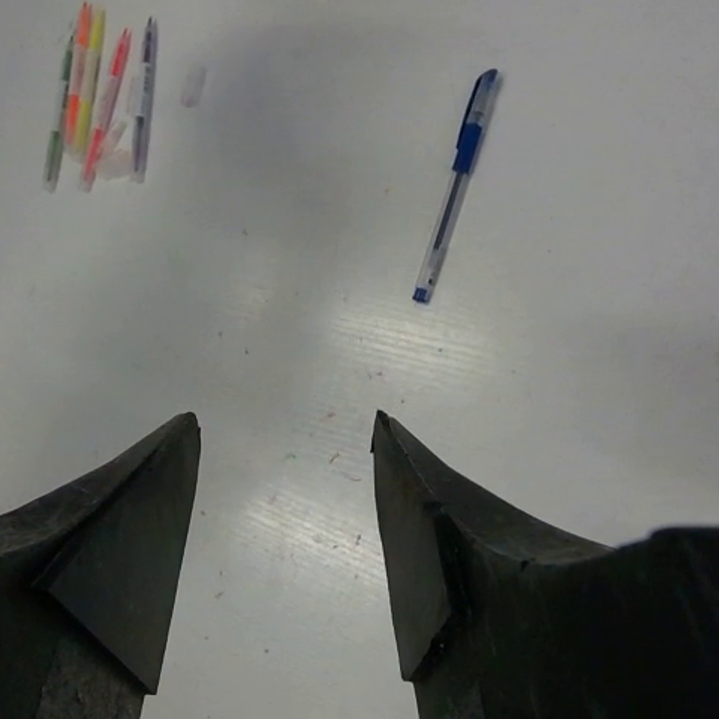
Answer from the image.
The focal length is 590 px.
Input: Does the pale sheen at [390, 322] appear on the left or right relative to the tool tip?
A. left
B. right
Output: B. right
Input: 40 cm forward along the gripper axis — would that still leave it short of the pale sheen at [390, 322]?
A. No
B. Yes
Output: A. No
